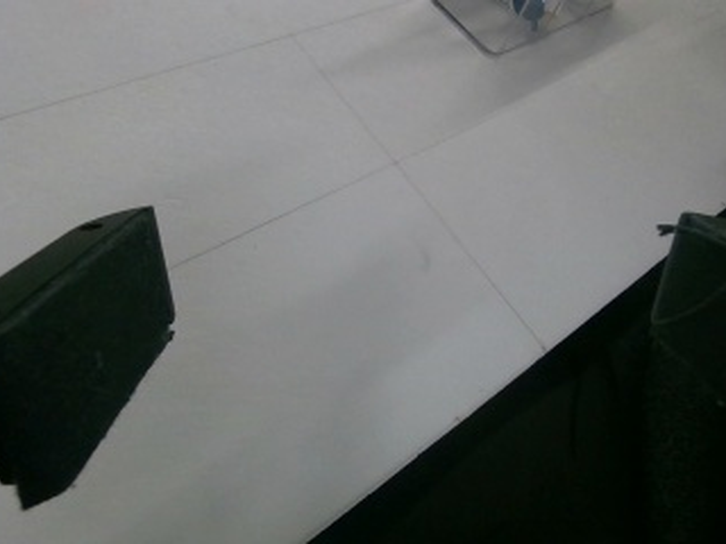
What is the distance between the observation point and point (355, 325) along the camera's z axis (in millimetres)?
191

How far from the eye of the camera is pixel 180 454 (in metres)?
0.159

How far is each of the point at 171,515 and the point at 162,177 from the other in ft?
0.414

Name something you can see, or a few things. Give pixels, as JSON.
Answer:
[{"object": "holder", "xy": [522, 23]}]

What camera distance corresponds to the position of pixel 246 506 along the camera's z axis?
0.156 metres

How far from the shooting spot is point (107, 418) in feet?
0.259

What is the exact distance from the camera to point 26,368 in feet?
0.209

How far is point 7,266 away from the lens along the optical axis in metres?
0.176

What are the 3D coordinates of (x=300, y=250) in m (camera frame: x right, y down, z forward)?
(-0.025, -0.009, 0.200)

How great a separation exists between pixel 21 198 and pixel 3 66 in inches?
2.70

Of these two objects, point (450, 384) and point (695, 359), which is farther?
point (450, 384)

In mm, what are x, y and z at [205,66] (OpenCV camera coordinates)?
(-74, -97, 233)

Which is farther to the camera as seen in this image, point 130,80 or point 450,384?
point 130,80

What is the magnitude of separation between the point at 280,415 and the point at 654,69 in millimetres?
307

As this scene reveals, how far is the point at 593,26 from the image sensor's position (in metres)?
0.310

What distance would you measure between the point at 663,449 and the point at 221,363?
0.206 m

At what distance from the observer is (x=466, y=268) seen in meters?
0.212
